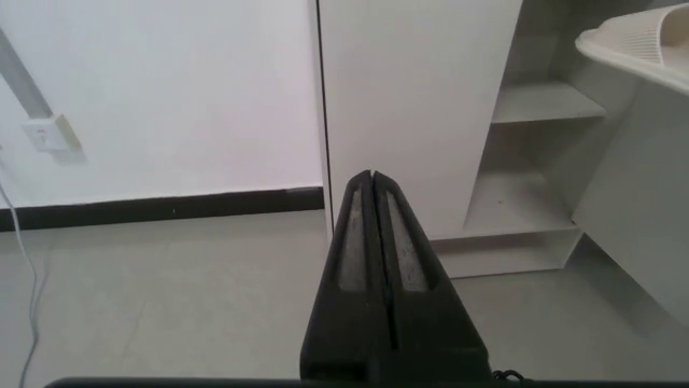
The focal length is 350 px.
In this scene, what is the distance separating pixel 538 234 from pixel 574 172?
170 millimetres

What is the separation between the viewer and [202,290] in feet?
2.27

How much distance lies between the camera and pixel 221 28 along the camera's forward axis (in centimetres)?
60.4

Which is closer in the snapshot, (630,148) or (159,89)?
(630,148)

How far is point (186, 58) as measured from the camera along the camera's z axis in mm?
626

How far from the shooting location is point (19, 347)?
620 mm

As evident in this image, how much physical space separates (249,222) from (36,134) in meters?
0.44

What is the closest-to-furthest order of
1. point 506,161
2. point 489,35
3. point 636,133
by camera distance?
1. point 489,35
2. point 636,133
3. point 506,161

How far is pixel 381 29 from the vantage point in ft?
1.27

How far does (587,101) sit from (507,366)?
46.6 cm

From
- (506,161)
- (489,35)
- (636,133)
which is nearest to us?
(489,35)

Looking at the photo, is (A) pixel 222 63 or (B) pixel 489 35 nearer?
(B) pixel 489 35

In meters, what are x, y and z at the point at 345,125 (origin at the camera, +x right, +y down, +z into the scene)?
(0.002, -0.097, 0.457)

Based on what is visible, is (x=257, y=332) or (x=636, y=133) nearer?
(x=636, y=133)

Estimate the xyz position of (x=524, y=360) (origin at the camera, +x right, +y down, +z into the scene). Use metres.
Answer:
(0.316, 0.280, 0.600)

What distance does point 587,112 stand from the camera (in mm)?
549

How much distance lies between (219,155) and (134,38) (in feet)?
0.84

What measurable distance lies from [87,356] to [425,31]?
748 millimetres

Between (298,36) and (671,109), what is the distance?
0.56m

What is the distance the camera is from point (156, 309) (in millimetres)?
665

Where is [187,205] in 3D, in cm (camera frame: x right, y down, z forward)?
(-35.7, 1.3, 79.9)

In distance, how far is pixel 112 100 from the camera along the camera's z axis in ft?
2.15

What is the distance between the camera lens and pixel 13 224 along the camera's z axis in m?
0.79
